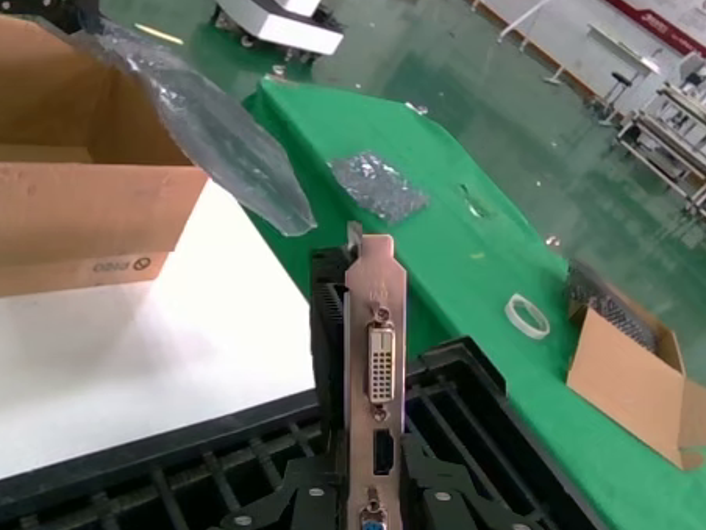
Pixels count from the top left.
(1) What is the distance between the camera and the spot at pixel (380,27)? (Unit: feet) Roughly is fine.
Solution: roughly 16 feet
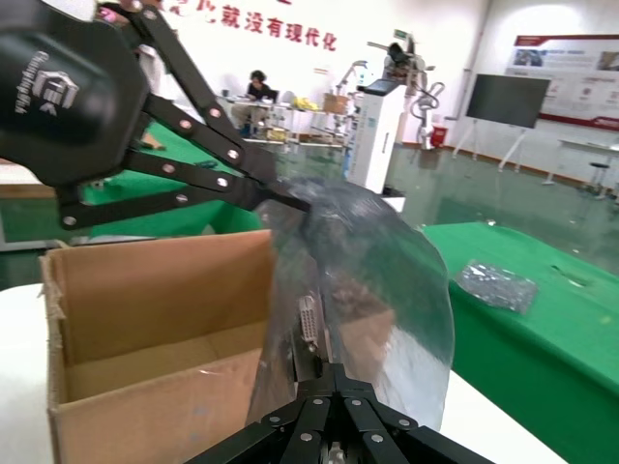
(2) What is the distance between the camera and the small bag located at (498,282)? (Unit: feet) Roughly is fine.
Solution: roughly 3 feet
